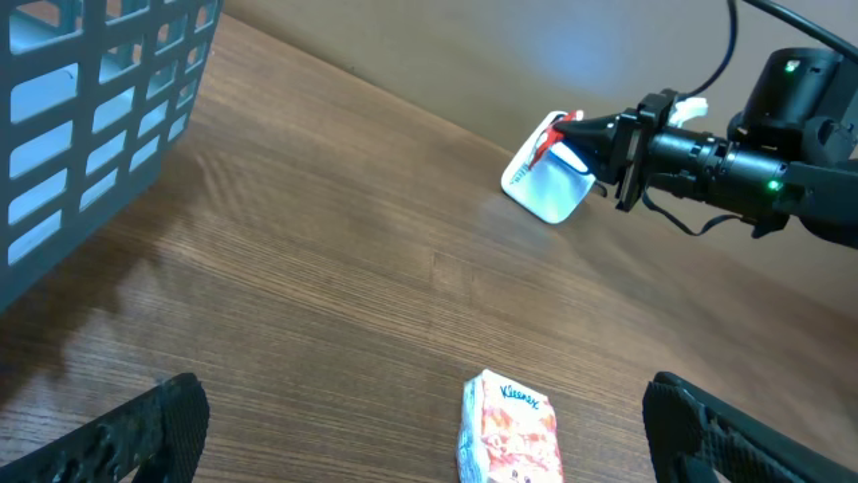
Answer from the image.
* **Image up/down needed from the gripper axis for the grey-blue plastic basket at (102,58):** up
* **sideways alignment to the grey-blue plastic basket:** left by 11.3 centimeters
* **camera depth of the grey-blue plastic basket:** 15.0 centimeters
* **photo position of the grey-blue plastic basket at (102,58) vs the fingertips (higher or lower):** higher
